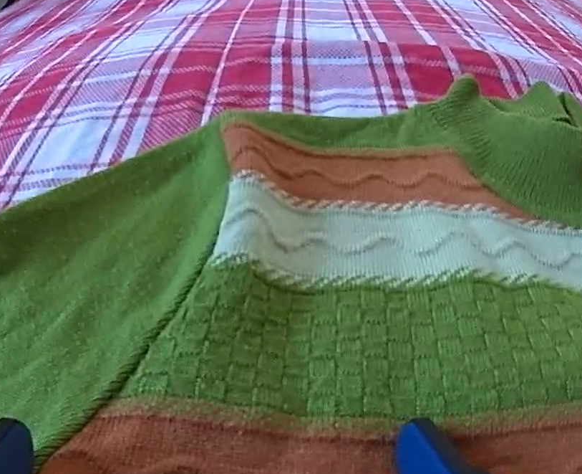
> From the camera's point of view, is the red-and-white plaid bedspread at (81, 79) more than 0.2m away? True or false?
true
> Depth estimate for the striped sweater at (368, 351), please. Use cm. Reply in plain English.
The depth of the striped sweater at (368, 351) is 12.4cm.
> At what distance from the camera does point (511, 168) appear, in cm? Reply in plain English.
Point (511, 168) has a depth from the camera of 18.4cm.
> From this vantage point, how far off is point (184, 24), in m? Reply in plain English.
The z-distance from the camera to point (184, 24) is 0.381m.
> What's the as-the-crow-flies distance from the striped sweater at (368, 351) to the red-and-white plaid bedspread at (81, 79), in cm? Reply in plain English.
Measured in 3D, the distance from the striped sweater at (368, 351) to the red-and-white plaid bedspread at (81, 79) is 29.5cm.
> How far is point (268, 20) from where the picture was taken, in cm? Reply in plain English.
From where the picture was taken, point (268, 20) is about 37.2cm away.
